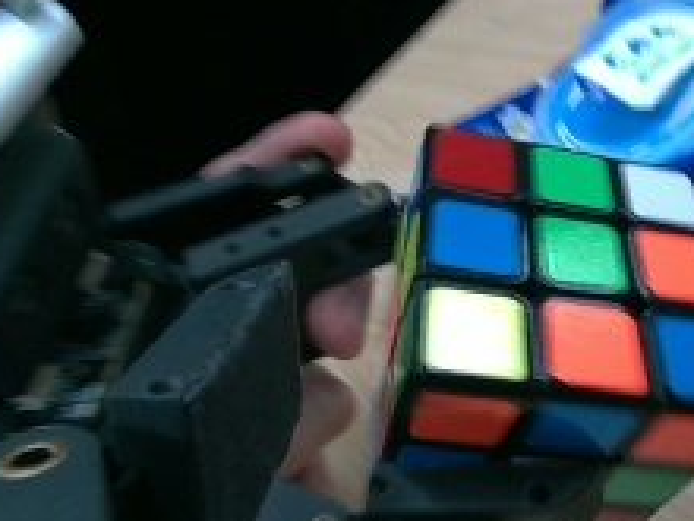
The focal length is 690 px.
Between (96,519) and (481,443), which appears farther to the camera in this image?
(481,443)

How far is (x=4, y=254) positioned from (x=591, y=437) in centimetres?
10.2

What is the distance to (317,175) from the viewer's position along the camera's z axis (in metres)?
0.172

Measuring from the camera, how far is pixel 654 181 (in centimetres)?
13.7

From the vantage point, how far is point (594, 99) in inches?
10.29

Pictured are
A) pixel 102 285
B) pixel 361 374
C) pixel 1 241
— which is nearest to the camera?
pixel 1 241

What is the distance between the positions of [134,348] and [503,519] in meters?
0.081

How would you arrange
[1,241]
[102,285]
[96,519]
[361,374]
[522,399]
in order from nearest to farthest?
[96,519]
[522,399]
[1,241]
[102,285]
[361,374]

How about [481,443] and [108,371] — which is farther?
[108,371]

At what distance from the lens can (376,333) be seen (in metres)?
0.308

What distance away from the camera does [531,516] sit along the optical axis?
10.7 cm

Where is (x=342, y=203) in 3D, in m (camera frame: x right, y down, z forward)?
(0.000, -0.013, 0.163)

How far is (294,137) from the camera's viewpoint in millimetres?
179

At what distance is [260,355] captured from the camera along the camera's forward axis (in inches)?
3.26

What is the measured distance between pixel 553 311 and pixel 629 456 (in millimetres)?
29

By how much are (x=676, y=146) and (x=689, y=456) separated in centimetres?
16.4

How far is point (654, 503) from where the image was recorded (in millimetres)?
126

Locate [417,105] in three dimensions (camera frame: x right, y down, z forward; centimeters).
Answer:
(4.6, -9.7, 42.9)

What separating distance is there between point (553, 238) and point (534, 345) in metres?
0.025

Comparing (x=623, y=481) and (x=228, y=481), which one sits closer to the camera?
(x=228, y=481)

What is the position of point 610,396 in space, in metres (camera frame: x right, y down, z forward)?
(0.042, 0.022, 0.104)

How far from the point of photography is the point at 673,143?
0.244m

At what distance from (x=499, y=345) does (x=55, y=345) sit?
87 mm
